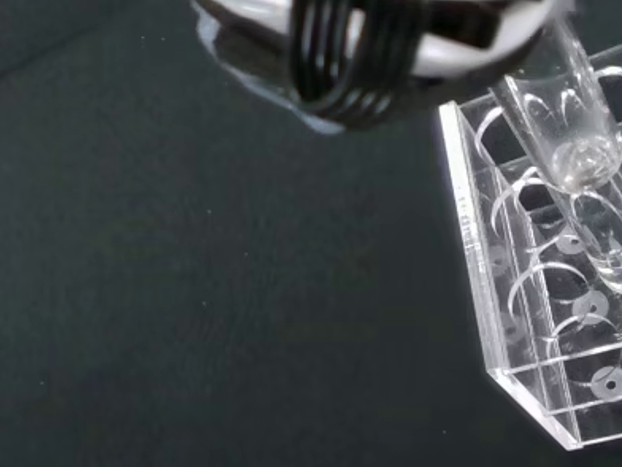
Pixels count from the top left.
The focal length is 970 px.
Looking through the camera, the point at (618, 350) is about 28.6 cm away.
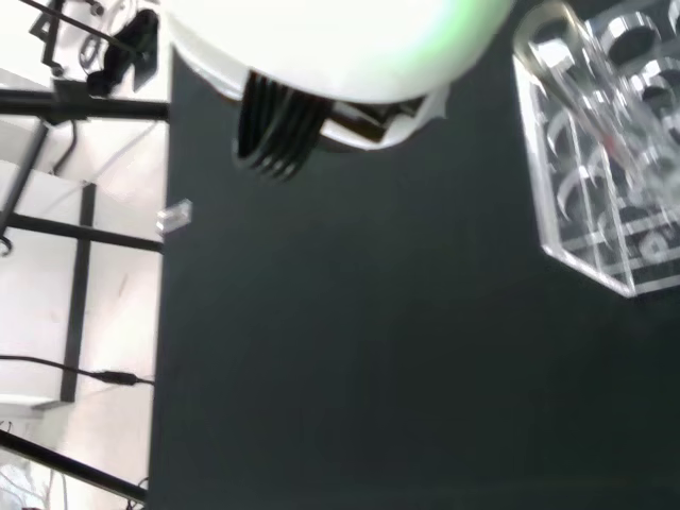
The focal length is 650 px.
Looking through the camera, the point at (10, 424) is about 230.7 cm away.
